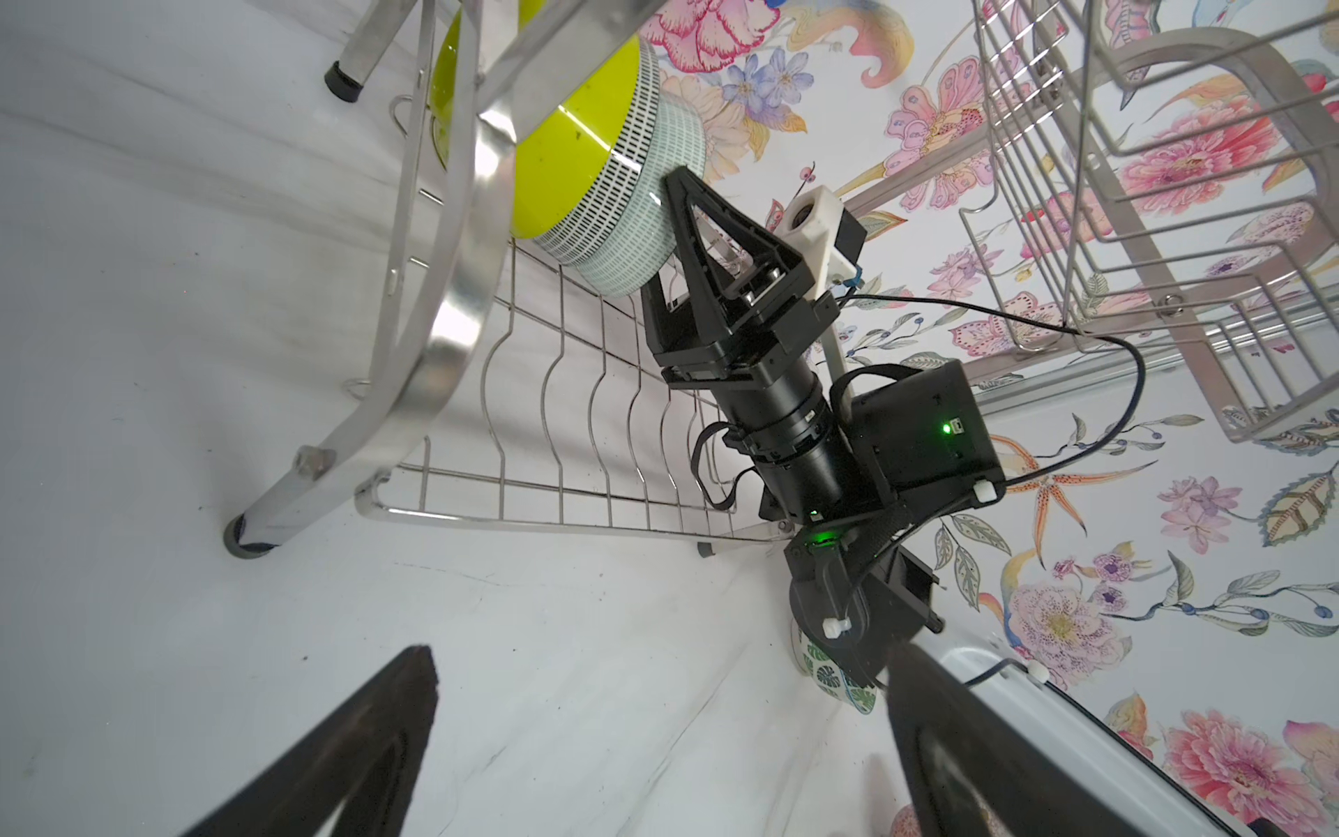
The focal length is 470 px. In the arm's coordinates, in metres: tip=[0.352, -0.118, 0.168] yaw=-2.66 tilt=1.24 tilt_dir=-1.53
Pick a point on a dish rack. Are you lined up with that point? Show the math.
Dish rack: at (1206, 333)
Where the gripper would land if lowered vertically: (330, 703)
Gap right in the image ≈ 0.244 m
Gap up in the image ≈ 0.151 m
Image right, in the arm's axes = (cos(yaw), sin(yaw)) = (cos(-2.66), sin(-2.66)) = (-0.886, -0.463)
Image up, in the arm's axes = (-sin(yaw), cos(yaw)) = (0.463, -0.886)
Move = gap right × image right + gap up × image up = 0.244 × (-0.886, -0.463) + 0.151 × (0.463, -0.886) = (-0.146, -0.247) m
Goal = tip + move = (0.352, -0.118) + (-0.146, -0.247) = (0.206, -0.365) m
Length of the move = √((-0.146)² + (-0.247)²) = 0.287 m
Lined up (within 0.02 m)? 0.287 ≥ 0.02, so no
